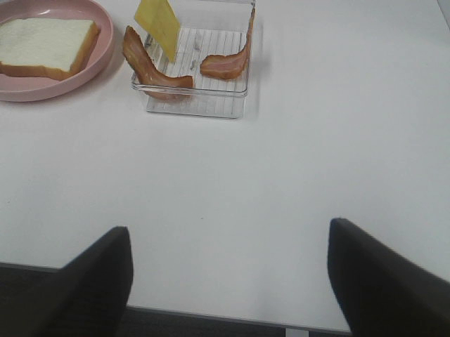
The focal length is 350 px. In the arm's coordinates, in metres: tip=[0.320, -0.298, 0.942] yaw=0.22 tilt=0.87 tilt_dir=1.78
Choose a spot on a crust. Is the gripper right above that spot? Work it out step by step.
Crust: at (11, 70)
Where the gripper would land: (217, 309)
Error right in the image ~ -0.261 m
Error up in the image ~ 0.283 m
Image right, in the arm's axes = (cos(yaw), sin(yaw)) = (cos(0.22), sin(0.22)) = (0.976, 0.218)
Image up, in the arm's axes = (-sin(yaw), cos(yaw)) = (-0.218, 0.976)
Move = error right * image right + error up * image up = -0.261 * (0.976, 0.218) + 0.283 * (-0.218, 0.976) = (-0.316, 0.219) m
Goal = tip + move = (0.320, -0.298) + (-0.316, 0.219) = (0.004, -0.079) m
Length of the move = sqrt((-0.316)**2 + 0.219**2) = 0.384 m
Lined up (within 0.02 m)? 0.384 >= 0.02, so no
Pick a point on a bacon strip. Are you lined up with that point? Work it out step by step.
Bacon strip: at (222, 67)
Where the gripper would land: (217, 309)
Error right in the image ~ 0.006 m
Error up in the image ~ 0.292 m
Image right, in the arm's axes = (cos(yaw), sin(yaw)) = (cos(0.22), sin(0.22)) = (0.976, 0.218)
Image up, in the arm's axes = (-sin(yaw), cos(yaw)) = (-0.218, 0.976)
Move = error right * image right + error up * image up = 0.006 * (0.976, 0.218) + 0.292 * (-0.218, 0.976) = (-0.058, 0.286) m
Goal = tip + move = (0.320, -0.298) + (-0.058, 0.286) = (0.262, -0.012) m
Length of the move = sqrt((-0.058)**2 + 0.286**2) = 0.292 m
Lined up (within 0.02 m)? 0.292 >= 0.02, so no
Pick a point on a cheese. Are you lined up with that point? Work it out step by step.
Cheese: at (155, 17)
Where the gripper would land: (217, 309)
Error right in the image ~ -0.079 m
Error up in the image ~ 0.344 m
Image right, in the arm's axes = (cos(yaw), sin(yaw)) = (cos(0.22), sin(0.22)) = (0.976, 0.218)
Image up, in the arm's axes = (-sin(yaw), cos(yaw)) = (-0.218, 0.976)
Move = error right * image right + error up * image up = -0.079 * (0.976, 0.218) + 0.344 * (-0.218, 0.976) = (-0.152, 0.319) m
Goal = tip + move = (0.320, -0.298) + (-0.152, 0.319) = (0.168, 0.021) m
Length of the move = sqrt((-0.152)**2 + 0.319**2) = 0.353 m
Lined up (within 0.02 m)? 0.353 >= 0.02, so no
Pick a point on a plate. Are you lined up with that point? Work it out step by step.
Plate: at (16, 89)
Where the gripper would land: (217, 309)
Error right in the image ~ -0.251 m
Error up in the image ~ 0.258 m
Image right, in the arm's axes = (cos(yaw), sin(yaw)) = (cos(0.22), sin(0.22)) = (0.976, 0.218)
Image up, in the arm's axes = (-sin(yaw), cos(yaw)) = (-0.218, 0.976)
Move = error right * image right + error up * image up = -0.251 * (0.976, 0.218) + 0.258 * (-0.218, 0.976) = (-0.301, 0.197) m
Goal = tip + move = (0.320, -0.298) + (-0.301, 0.197) = (0.019, -0.101) m
Length of the move = sqrt((-0.301)**2 + 0.197**2) = 0.360 m
Lined up (within 0.02 m)? 0.360 >= 0.02, so no
